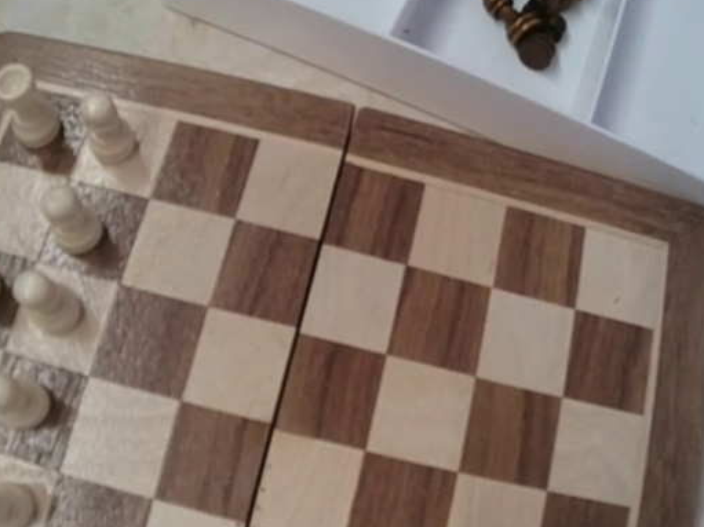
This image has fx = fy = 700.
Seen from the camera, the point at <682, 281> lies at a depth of 9.4 in.
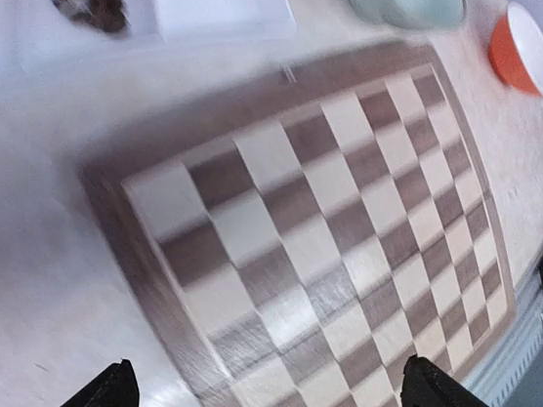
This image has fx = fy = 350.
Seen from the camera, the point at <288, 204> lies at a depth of 7.7 in.
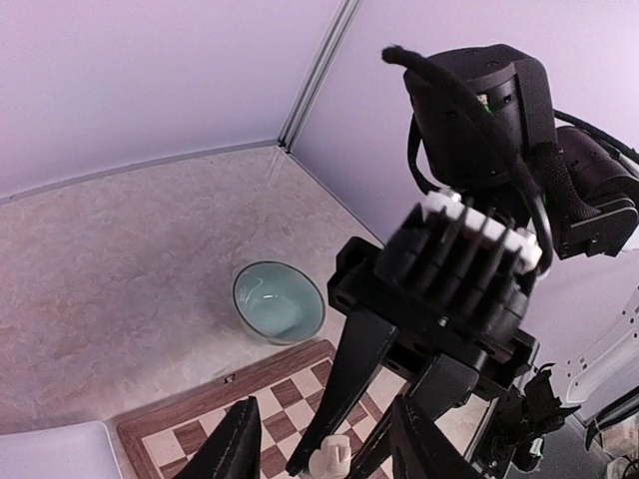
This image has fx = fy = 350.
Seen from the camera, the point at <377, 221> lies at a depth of 31.5 in.
